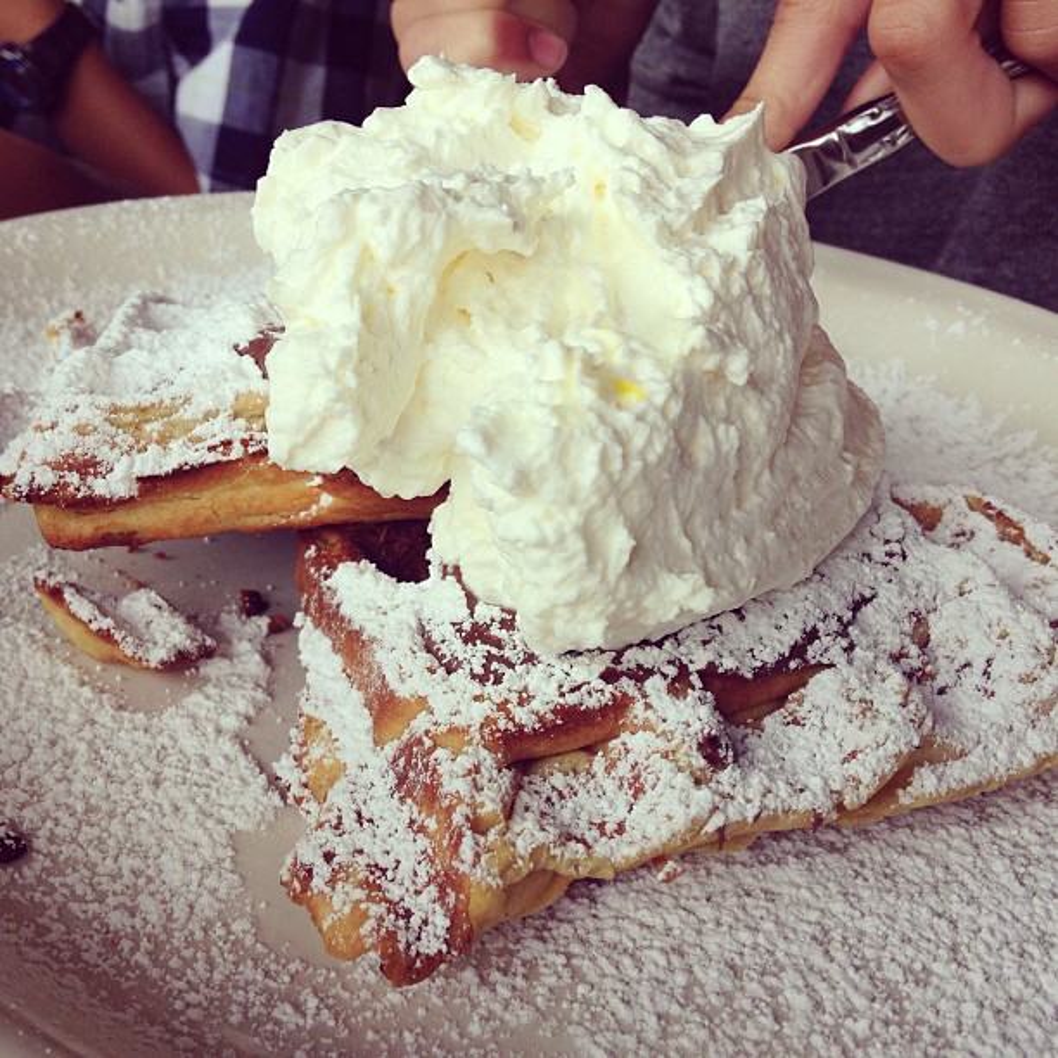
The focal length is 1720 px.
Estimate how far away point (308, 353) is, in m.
0.260
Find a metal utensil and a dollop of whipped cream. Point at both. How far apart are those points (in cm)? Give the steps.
Metal utensil: pixel (868, 135), depth ≈ 37.8 cm
Dollop of whipped cream: pixel (564, 350), depth ≈ 25.7 cm
Gap in the image plane ≈ 9.1 cm
Depth gap = 37.8 − 25.7 = 12.1 cm
Straight-line distance = √(gap in the image plane² + depth gap²) = √(9.1² + 12.1²) = 15.1 cm
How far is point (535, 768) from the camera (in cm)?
27.9
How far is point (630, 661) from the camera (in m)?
0.281
